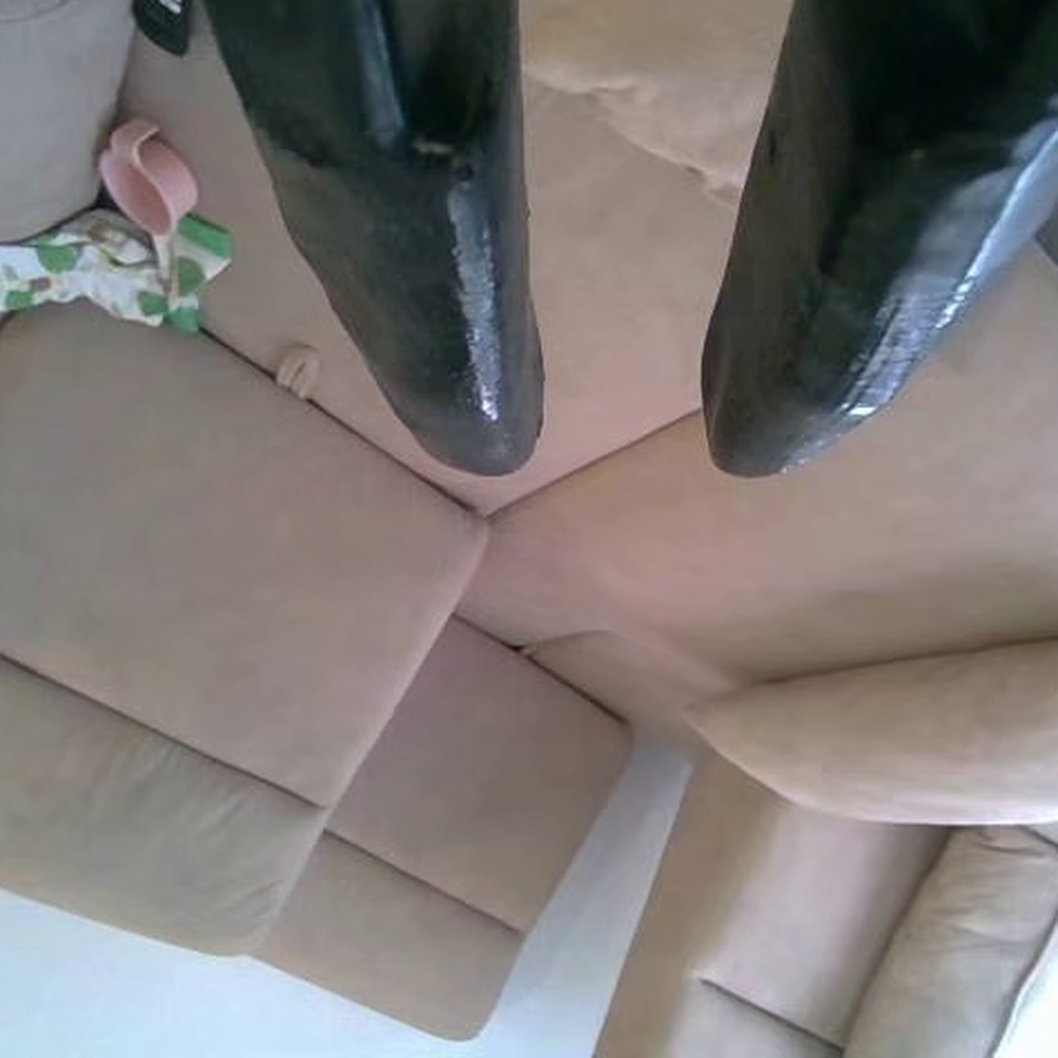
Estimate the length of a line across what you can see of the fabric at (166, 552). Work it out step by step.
Real size ≈ 39.9 cm
Opposite edges: (96, 698), (253, 373)
Size in the image = √((253 - 96)² + (698 - 373)²) = 361 px
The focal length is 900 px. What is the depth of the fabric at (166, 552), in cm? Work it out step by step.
Depth = focal length × real size / size in the image = 900 × 39.9 / 361 = 99.5 cm
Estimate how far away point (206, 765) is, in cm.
102.2
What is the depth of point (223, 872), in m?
1.023
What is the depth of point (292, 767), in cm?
105.9
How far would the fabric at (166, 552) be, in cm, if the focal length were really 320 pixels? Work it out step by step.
Depth = focal length × real size / size in the image = 320 × 39.9 / 361 = 35.4 cm
